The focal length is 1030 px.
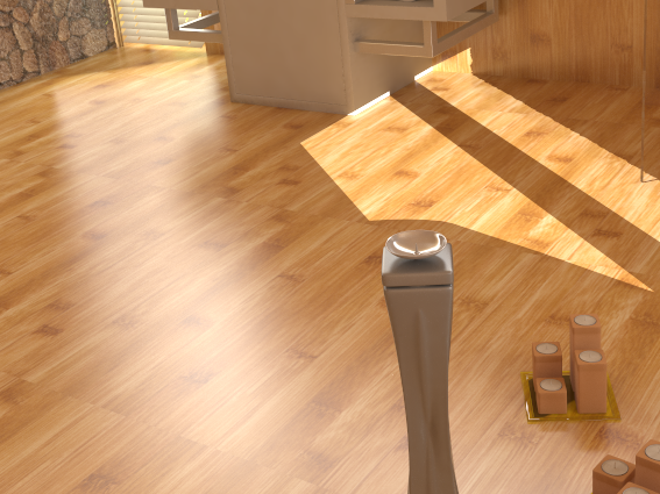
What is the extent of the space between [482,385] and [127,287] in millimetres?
832

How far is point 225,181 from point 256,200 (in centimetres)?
18

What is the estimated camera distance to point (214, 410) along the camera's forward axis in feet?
5.72

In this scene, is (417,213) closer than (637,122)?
Yes

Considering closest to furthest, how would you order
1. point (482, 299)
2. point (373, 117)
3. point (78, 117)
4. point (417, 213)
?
point (482, 299), point (417, 213), point (373, 117), point (78, 117)

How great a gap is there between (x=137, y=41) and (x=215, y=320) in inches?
95.8

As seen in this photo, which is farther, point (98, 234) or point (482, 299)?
point (98, 234)

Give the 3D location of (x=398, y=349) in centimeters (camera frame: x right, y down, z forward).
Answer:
(8, 12, 118)

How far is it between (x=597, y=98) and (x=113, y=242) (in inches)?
59.1

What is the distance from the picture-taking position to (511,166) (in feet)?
8.59

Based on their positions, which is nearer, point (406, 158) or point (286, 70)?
point (406, 158)

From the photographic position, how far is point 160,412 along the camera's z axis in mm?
1755

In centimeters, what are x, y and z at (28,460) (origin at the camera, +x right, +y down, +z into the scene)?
(-48, 34, 166)

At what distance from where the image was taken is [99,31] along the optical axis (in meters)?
4.11

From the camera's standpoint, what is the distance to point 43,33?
387 centimetres

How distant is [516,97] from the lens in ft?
10.3

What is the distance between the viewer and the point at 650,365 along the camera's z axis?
69.1 inches

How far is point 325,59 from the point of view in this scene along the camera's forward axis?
10.1 feet

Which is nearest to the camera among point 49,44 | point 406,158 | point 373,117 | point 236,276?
point 236,276

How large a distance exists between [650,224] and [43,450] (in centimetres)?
133

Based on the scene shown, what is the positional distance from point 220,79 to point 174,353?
6.17 ft

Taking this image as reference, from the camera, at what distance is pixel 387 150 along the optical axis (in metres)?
2.81

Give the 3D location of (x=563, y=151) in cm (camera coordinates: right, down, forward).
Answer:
(60, -25, 268)
